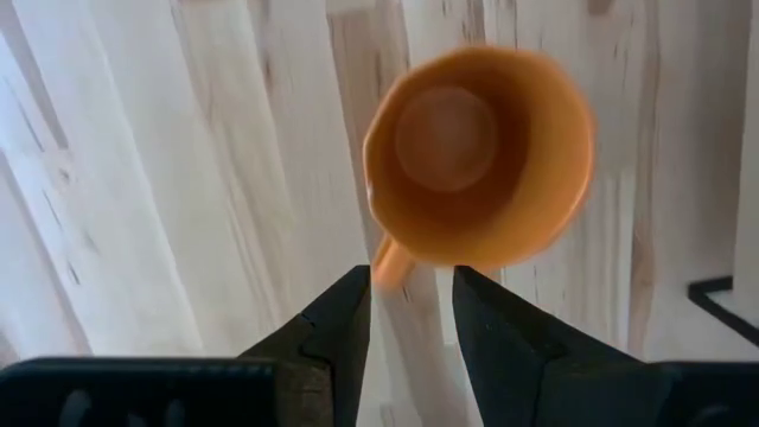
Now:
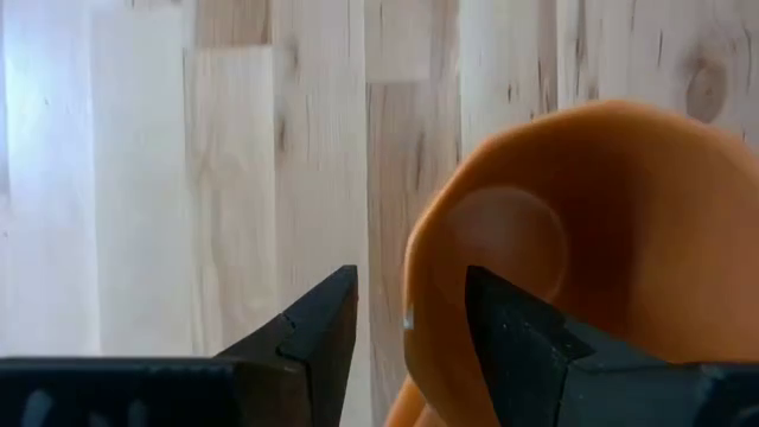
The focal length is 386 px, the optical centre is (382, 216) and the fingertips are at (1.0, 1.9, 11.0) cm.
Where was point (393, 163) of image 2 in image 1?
[358, 81]
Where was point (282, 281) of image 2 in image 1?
[291, 186]
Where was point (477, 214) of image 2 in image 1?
[428, 109]
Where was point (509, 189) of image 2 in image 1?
[450, 89]
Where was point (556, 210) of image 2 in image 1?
[487, 103]
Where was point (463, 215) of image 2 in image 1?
[417, 111]
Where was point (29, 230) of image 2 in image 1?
[93, 175]
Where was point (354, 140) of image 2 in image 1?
[324, 67]
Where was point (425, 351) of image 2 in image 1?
[391, 209]
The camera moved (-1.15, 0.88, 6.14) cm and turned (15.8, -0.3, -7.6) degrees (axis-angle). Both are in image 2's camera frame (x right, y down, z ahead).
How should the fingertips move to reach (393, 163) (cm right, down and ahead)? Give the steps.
In image 1: (358, 81)
Lens distortion: small
Without the rotation = (358, 81) rotated by (-15.8, 0.3, 7.6) degrees = (372, 191)
Parallax in y = 191 − 163 = 28 px
Pixels from centre = 191 − 216 = -25 px
Depth = (focal length × move down − pixels from centre × move ahead) / parallax = (386 × 0.88 − (-25) × 6.14) / 28 = (339.68 − (-153.5)) / 28 = 493.18 / 28 = 17.6 cm
Right of the camera = (x − centre x) × depth / focal length = (393 − 382) × 17.6 / 386 = 0.5 cm
Down from the camera = (y − centre y) × depth / focal length = (163 − 216) × 17.6 / 386 = -2.4 cm
Offset = (right, down, depth) − fingertips = (0.5, -2.4, 17.6) − (1.0, 1.9, 11.0) = (-0.5, -4.3, 6.6) cm
Is that point where the fingertips would close? no
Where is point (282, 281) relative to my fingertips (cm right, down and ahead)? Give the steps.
In image 1: (291, 186)
Lens distortion: small
Without the rotation = (291, 186) rotated by (-15.8, 0.3, 7.6) degrees = (290, 281)
Parallax in x = 290 − 282 = 8 px, too small to triangulate
Estimated depth ≈ 18.3 cm
Right of the camera = (x − centre x) × depth / focal length = (282 − 382) × 18.3 / 386 = -4.7 cm
Down from the camera = (y − centre y) × depth / focal length = (281 − 216) × 18.3 / 386 = 3.1 cm
Offset = (right, down, depth) − fingertips = (-4.7, 3.1, 18.3) − (1.0, 1.9, 11.0) = (-5.7, 1.2, 7.3) cm
Is that point where the fingertips would close? no
